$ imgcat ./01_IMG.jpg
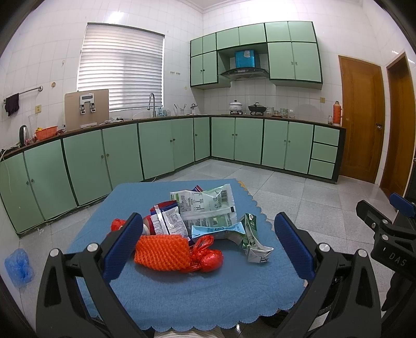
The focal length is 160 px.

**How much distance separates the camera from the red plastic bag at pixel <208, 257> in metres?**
0.269

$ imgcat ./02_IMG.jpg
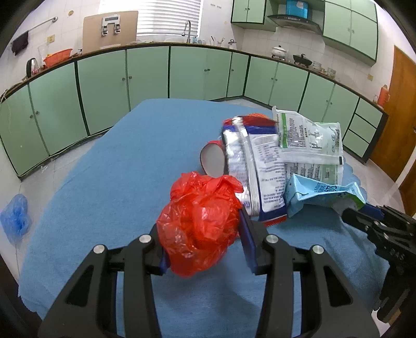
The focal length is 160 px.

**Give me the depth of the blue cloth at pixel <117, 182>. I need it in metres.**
0.189

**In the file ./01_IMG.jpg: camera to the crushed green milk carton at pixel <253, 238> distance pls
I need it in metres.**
0.308

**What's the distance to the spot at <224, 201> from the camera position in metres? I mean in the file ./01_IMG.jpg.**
0.405

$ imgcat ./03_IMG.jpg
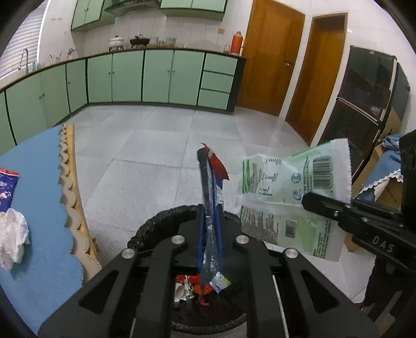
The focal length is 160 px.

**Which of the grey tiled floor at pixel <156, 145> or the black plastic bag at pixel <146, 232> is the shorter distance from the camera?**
black plastic bag

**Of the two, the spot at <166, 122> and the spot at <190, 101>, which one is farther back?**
spot at <190, 101>

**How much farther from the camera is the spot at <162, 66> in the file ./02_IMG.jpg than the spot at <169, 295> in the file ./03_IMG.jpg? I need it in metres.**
1.180

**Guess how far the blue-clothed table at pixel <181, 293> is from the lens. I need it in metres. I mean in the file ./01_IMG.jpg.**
0.217

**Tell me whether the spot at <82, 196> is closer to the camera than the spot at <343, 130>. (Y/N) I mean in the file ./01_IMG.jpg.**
Y

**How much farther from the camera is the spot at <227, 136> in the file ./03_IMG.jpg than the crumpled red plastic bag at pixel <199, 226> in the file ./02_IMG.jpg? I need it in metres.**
1.395

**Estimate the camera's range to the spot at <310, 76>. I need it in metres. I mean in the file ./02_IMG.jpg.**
1.455

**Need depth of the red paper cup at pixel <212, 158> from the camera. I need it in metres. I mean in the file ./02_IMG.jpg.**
0.184

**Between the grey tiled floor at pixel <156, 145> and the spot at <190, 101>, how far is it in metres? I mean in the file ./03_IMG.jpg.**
0.952

